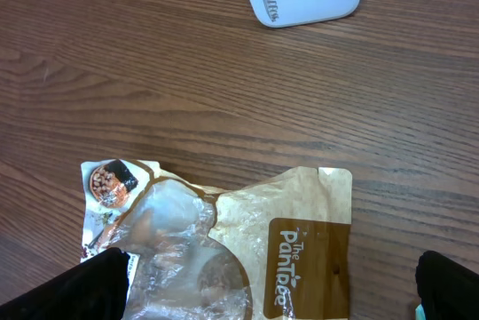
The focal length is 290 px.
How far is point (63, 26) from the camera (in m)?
0.33
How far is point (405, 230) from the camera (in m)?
0.22
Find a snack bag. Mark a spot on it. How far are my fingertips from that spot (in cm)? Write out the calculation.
Where the fingertips would meet: pixel (279, 264), depth ≈ 9.5 cm
Snack bag: pixel (267, 274), depth ≈ 19.9 cm
Forward = object depth - fingertip depth = 19.9 - 9.5 = 10.4 cm
Right of the fingertips ≈ -0.8 cm
Down from the fingertips ≈ 4.5 cm
Straight-line distance = √(forward² + right² + down²) = √(10.4² + (-0.8)² + 4.5²) = 11.4 cm
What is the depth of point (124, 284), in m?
0.09
